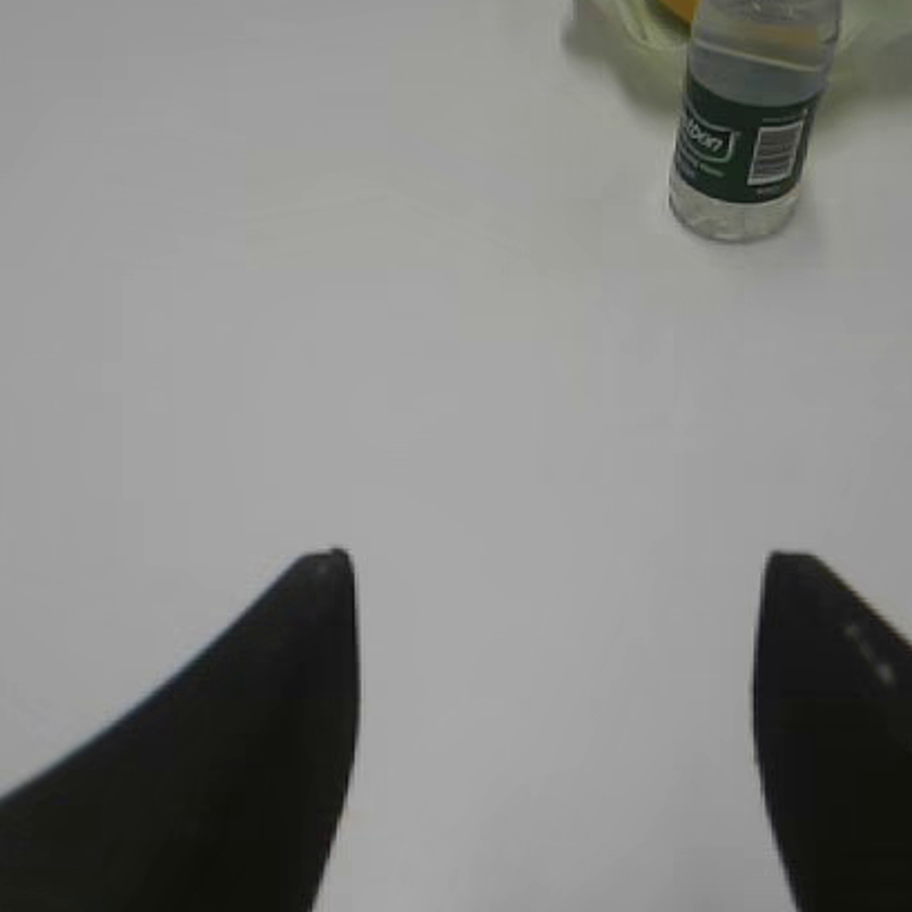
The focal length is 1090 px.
range to the bottle seen at (757,68) from gripper tips (centimetres):
35.3
